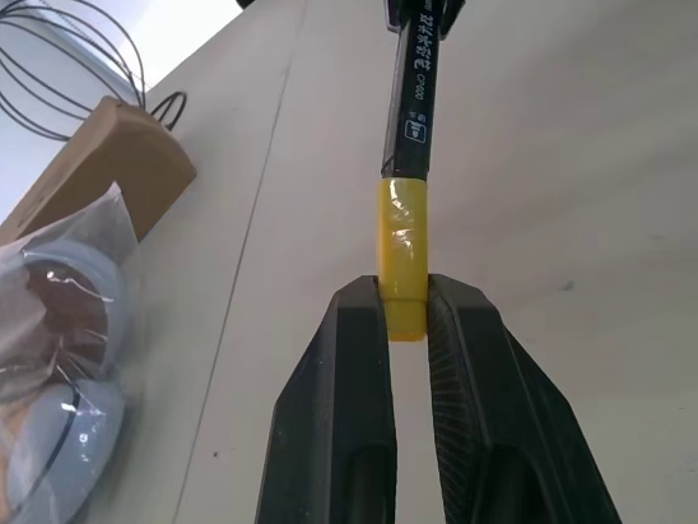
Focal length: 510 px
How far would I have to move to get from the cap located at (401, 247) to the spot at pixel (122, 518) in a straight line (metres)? 0.259 metres.
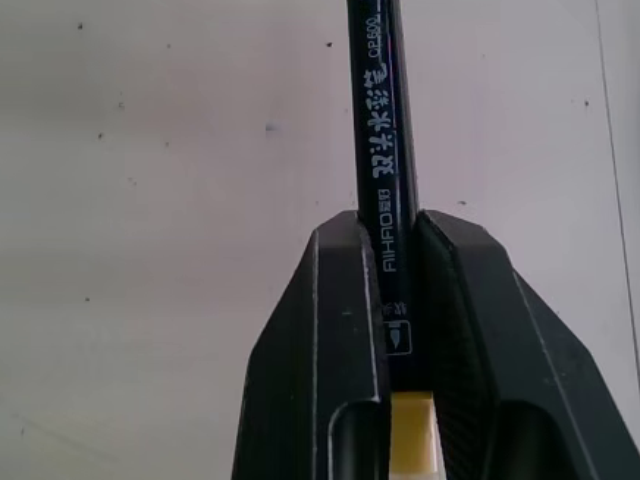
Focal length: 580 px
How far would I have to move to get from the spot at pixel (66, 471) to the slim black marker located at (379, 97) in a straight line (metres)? 0.108 metres.
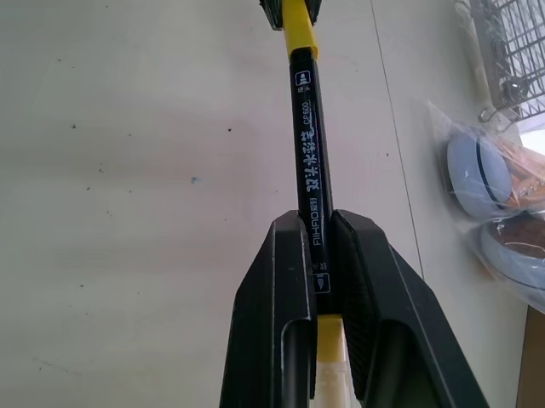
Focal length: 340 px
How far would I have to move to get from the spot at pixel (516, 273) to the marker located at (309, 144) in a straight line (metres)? 0.347 metres.
